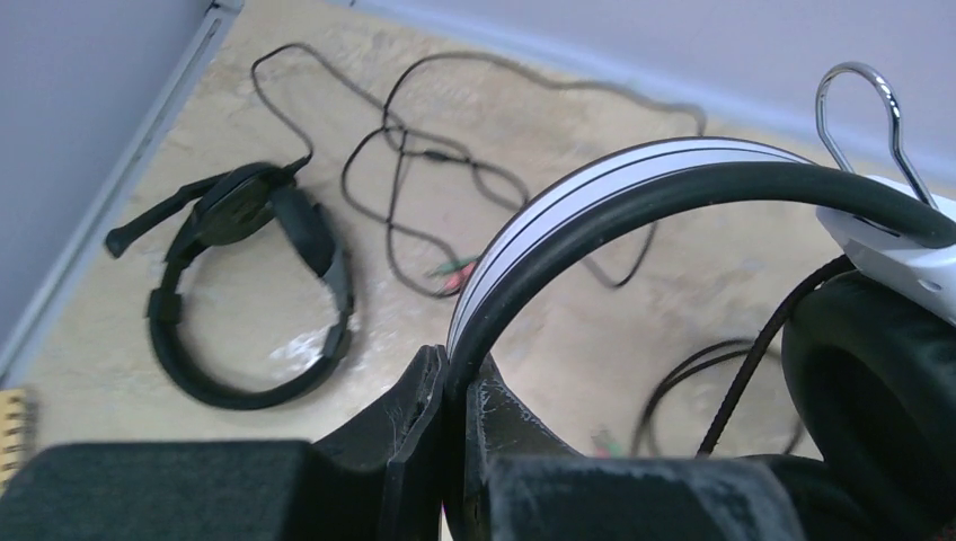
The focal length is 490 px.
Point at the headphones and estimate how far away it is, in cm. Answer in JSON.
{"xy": [250, 194], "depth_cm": 37.8}
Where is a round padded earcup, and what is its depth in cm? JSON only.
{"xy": [867, 346], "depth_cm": 13.0}
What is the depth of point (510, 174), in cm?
45.4
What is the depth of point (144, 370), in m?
0.398
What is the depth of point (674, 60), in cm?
46.3
